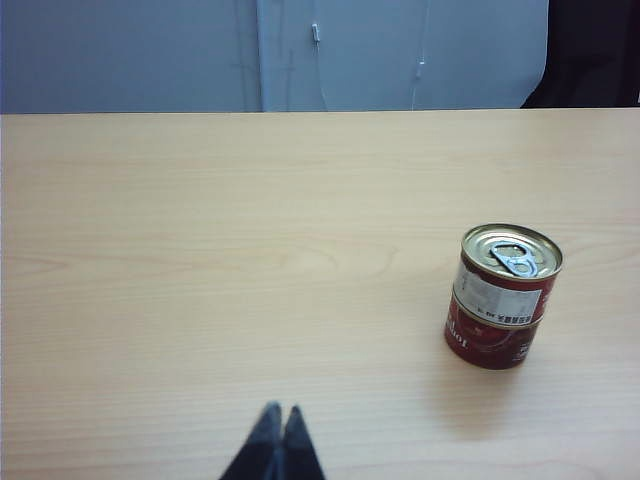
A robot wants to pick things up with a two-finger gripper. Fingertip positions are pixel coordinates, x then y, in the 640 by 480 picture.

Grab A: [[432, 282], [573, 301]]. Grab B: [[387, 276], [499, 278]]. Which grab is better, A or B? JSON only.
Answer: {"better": "A", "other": "finger_hits_object"}

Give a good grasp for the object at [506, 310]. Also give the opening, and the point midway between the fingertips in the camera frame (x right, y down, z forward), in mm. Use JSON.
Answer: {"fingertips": [[437, 271], [569, 308]], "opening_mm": 78, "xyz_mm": [106, 30, 283]}

